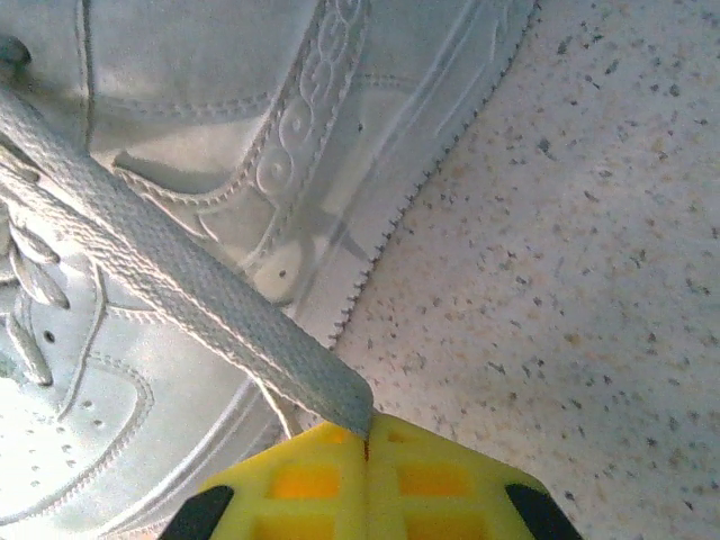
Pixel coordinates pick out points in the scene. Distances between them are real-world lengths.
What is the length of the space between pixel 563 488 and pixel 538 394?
26 mm

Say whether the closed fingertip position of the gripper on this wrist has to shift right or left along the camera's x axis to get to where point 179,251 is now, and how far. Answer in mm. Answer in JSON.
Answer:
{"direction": "left", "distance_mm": 33}

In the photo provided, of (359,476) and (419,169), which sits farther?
(419,169)

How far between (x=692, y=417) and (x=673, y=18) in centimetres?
10.9

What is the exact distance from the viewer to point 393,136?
0.13 meters

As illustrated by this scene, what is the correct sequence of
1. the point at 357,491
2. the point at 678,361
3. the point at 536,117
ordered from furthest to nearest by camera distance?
the point at 536,117 → the point at 678,361 → the point at 357,491

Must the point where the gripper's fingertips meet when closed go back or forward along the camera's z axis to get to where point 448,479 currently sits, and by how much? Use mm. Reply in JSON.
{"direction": "back", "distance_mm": 22}

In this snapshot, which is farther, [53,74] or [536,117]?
[536,117]

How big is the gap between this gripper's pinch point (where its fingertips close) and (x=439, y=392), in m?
0.05

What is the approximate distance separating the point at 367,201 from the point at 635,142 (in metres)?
0.08

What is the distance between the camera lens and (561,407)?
0.401 feet

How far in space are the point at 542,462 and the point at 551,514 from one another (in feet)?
0.24

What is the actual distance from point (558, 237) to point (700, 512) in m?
0.08

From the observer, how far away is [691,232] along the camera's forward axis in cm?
11.4

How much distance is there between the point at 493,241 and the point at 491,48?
0.06 meters

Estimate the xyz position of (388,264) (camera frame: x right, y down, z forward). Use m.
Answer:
(0.009, -0.003, 0.151)

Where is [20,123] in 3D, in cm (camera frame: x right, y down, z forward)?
(-5.6, -2.5, 7.2)

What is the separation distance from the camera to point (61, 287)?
0.12 m

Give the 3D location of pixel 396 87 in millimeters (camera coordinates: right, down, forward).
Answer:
(10, -53, 123)

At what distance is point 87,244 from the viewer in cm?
7.6

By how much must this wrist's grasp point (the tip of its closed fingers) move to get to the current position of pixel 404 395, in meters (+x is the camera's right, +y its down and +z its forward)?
(0.012, 0.004, 0.049)

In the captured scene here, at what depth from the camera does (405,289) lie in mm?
147

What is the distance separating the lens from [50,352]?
4.82 inches

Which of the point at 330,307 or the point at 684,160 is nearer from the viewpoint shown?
the point at 684,160

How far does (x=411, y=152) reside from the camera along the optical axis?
138 millimetres

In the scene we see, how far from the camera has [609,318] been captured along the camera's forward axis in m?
0.12

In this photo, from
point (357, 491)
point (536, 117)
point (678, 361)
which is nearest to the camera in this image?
point (357, 491)
